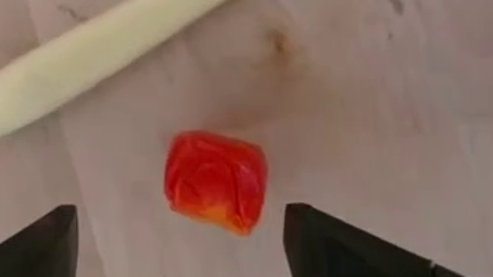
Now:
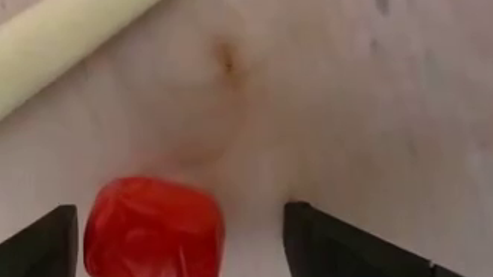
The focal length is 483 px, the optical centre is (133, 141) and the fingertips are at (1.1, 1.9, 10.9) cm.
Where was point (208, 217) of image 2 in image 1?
[256, 161]
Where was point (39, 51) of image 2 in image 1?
[137, 31]
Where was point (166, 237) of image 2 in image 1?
[226, 171]
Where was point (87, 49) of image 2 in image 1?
[170, 33]
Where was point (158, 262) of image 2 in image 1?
[219, 189]
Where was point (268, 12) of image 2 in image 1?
[312, 10]
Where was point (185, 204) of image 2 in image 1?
[240, 150]
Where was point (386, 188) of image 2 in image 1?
[393, 149]
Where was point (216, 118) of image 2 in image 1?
[266, 88]
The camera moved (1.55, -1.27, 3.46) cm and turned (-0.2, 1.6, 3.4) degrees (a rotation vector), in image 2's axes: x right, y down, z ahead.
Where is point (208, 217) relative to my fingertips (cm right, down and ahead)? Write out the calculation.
In image 1: (256, 161)
Lens distortion: small
Without the rotation = (256, 161) rotated by (0.2, -1.6, -3.4) degrees = (243, 152)
Parallax in y = 152 - 217 = -65 px
Pixels from centre = 152 - 141 = 11 px
Depth = (focal length · move down - pixels from centre · move ahead) / parallax = (483 · (-1.27) - 11 · 3.46) / (-65) = (-613.41 - 38.06) / (-65) = -651.47 / (-65) = 10.0 cm
Right of the camera = (x - centre x) · depth / focal length = (208 - 133) · 10.0 / 483 = 1.6 cm
Down from the camera = (y - centre y) · depth / focal length = (217 - 141) · 10.0 / 483 = 1.6 cm
From the fingertips = (right, down, depth) - fingertips = (1.6, 1.6, 10.0) - (1.1, 1.9, 10.9) = (0.5, -0.3, -0.9) cm
Between the fingers? yes
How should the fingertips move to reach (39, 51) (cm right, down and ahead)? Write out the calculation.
In image 1: (137, 31)
Lens distortion: small
Without the rotation = (137, 31) rotated by (0.2, -1.6, -3.4) degrees = (117, 30)
Parallax in x = 117 - 39 = 78 px
Pixels from centre = 117 - 133 = -16 px
Depth = (focal length · move right - pixels from centre · move ahead) / parallax = (483 · 1.55 - (-16) · 3.46) / 78 = (748.65 - (-55.36)) / 78 = 804.01 / 78 = 10.3 cm
Right of the camera = (x - centre x) · depth / focal length = (39 - 133) · 10.3 / 483 = -2.0 cm
Down from the camera = (y - centre y) · depth / focal length = (51 - 141) · 10.3 / 483 = -1.9 cm
From the fingertips = (right, down, depth) - fingertips = (-2.0, -1.9, 10.3) - (1.1, 1.9, 10.9) = (-3.1, -3.8, -0.6) cm
Between the fingers? no
